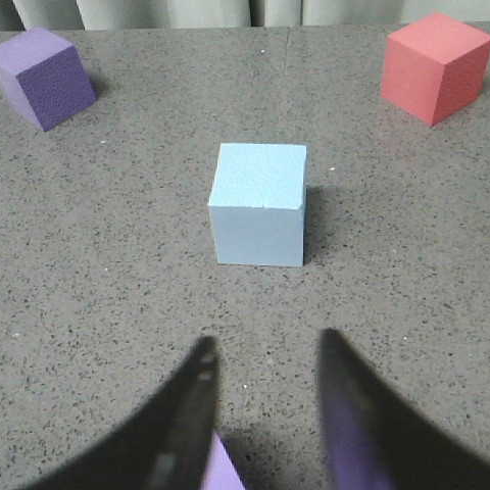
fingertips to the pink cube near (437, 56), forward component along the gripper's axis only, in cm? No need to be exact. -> 32 cm
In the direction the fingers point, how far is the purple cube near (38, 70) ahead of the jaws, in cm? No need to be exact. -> 35 cm
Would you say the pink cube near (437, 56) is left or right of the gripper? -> right
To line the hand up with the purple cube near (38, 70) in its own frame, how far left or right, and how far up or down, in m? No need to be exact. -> left 0.20 m and up 0.05 m
